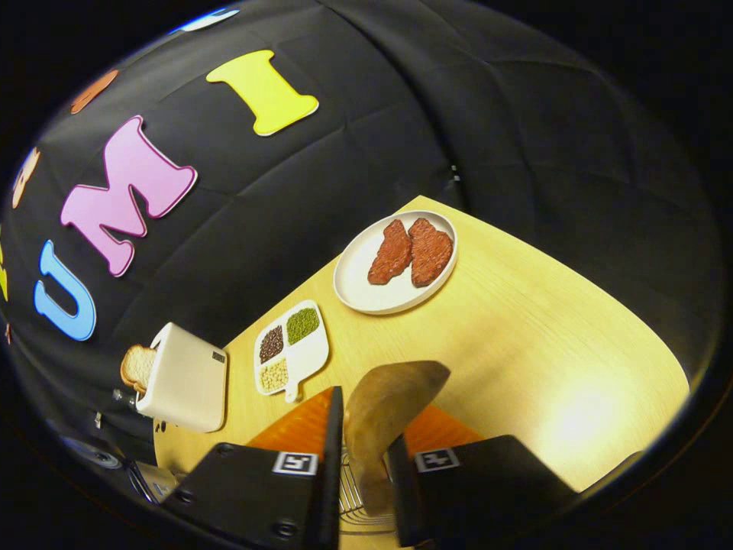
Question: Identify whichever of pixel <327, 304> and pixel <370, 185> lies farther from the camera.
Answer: pixel <370, 185>

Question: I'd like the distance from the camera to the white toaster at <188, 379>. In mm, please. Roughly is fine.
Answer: 317

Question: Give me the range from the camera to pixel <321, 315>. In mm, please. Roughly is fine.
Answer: 386

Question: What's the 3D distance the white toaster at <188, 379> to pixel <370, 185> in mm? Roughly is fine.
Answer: 651

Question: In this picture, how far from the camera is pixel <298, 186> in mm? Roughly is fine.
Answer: 523

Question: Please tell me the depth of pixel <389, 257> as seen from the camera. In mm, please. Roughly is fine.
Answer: 371

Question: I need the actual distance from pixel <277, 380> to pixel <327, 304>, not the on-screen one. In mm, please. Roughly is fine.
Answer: 163

